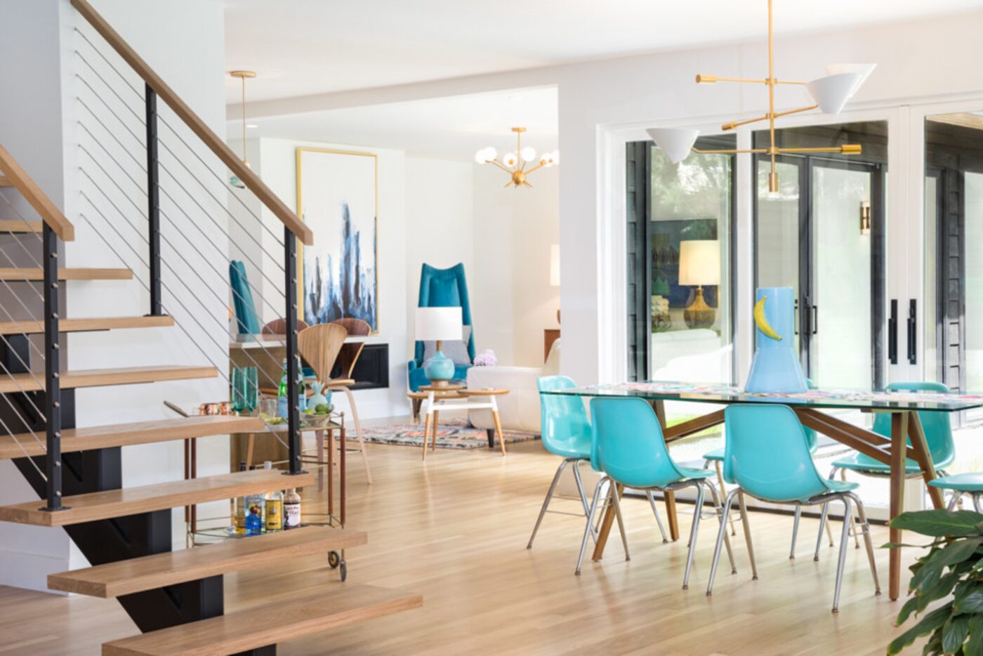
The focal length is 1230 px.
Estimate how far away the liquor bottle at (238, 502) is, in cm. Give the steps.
Edge pixels: (240, 461), (238, 534)
True size ~ 29.0 cm
Apparent size = sqrt((240 - 238)**2 + (534 - 461)**2) = 73 px
Depth = focal length * true size / apparent size = 1230 * 29.0 / 73 = 488.6 cm
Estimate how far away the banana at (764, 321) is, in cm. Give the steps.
Edge pixels: (760, 297), (777, 341)
True size ~ 21.2 cm
Apparent size = sqrt((777 - 760)**2 + (341 - 297)**2) = 47 px
Depth = focal length * true size / apparent size = 1230 * 21.2 / 47 = 554.8 cm
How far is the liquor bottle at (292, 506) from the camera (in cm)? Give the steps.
Edge pixels: (291, 488), (292, 528)
True size ~ 15.9 cm
Apparent size = sqrt((292 - 291)**2 + (528 - 488)**2) = 40 px
Depth = focal length * true size / apparent size = 1230 * 15.9 / 40 = 488.9 cm
